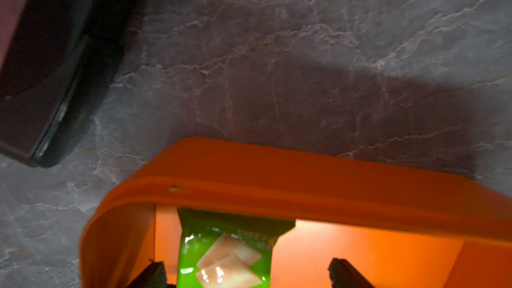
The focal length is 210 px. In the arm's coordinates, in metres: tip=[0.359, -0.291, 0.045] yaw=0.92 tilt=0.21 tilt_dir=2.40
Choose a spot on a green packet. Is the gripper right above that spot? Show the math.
Green packet: pixel (223, 283)
Going straight down, the gripper lands at: (249, 271)
Offset right in the image ≈ -0.012 m
Offset up in the image ≈ -0.003 m
Image right, in the arm's axes = (cos(yaw), sin(yaw)) = (cos(0.92), sin(0.92)) = (0.606, 0.796)
Image up, in the arm's axes = (-sin(yaw), cos(yaw)) = (-0.796, 0.606)
Move = offset right * image right + offset up * image up = -0.012 * (0.606, 0.796) + (-0.003) * (-0.796, 0.606) = (-0.005, -0.011) m
Target = tip + move = (0.359, -0.291) + (-0.005, -0.011) = (0.354, -0.302) m
Distance to move = sqrt((-0.005)^2 + (-0.011)^2) = 0.012 m
Lined up (within 0.02 m)? 0.012 < 0.02, so yes
